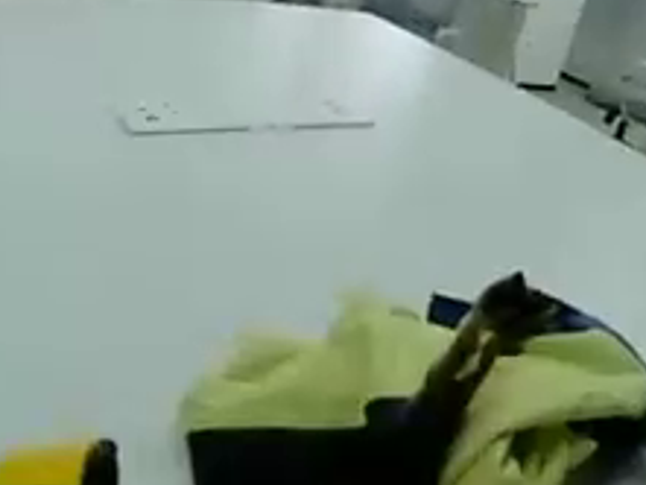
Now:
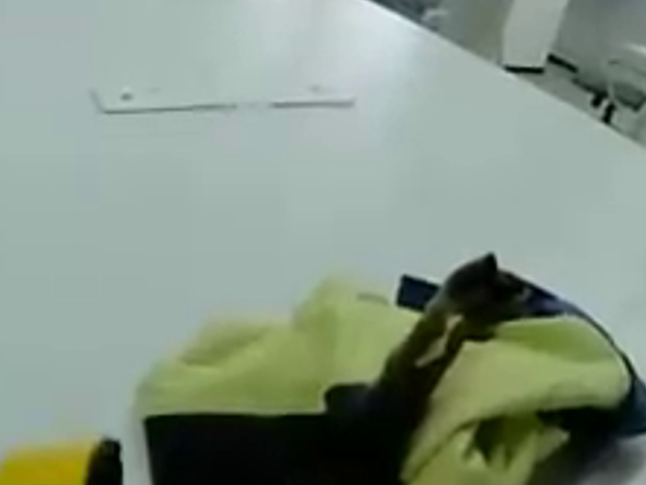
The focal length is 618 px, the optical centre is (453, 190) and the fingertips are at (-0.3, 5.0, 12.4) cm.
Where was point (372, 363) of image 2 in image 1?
[411, 378]
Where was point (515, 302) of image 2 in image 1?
[543, 317]
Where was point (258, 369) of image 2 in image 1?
[297, 384]
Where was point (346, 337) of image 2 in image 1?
[382, 352]
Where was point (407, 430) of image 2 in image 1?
[445, 441]
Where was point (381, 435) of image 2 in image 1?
[418, 446]
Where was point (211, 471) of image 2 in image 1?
[241, 481]
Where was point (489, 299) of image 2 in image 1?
[518, 315]
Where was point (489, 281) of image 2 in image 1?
[518, 298]
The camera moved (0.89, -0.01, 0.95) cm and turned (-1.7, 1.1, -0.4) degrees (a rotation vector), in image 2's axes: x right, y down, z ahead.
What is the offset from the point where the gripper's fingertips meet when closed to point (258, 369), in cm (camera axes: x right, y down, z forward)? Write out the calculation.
Same point in image 1: (297, 384)
Lens distortion: too large to triangulate
Estimated depth ≈ 26.2 cm
Right of the camera ≈ -8.9 cm
Down from the camera ≈ 8.1 cm
From the fingertips = (right, down, depth) - fingertips = (-8.9, 8.1, 26.2) - (-0.3, 5.0, 12.4) = (-8.6, 3.1, 13.8) cm
If I closed now, would that point be between the fingertips? no
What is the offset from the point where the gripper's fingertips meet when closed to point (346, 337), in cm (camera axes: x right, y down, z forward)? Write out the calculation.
Same point in image 1: (382, 352)
Lens distortion: small
Without the rotation = (382, 352) rotated by (1.7, -1.1, 0.4) degrees = (369, 332)
Disparity in x = 369 - 346 = 23 px
Pixels from centre = 369 - 453 = -84 px
Depth = (focal length * move right - pixels from centre * move ahead) / disparity = (618 * 0.89 - (-84) * 0.95) / 23 = (550.02 - (-79.8)) / 23 = 629.82 / 23 = 27.4 cm
Right of the camera ≈ -4.9 cm
Down from the camera ≈ 6.7 cm
From the fingertips = (right, down, depth) - fingertips = (-4.9, 6.7, 27.4) - (-0.3, 5.0, 12.4) = (-4.6, 1.7, 15.0) cm
If I closed now, would that point be between the fingertips? no
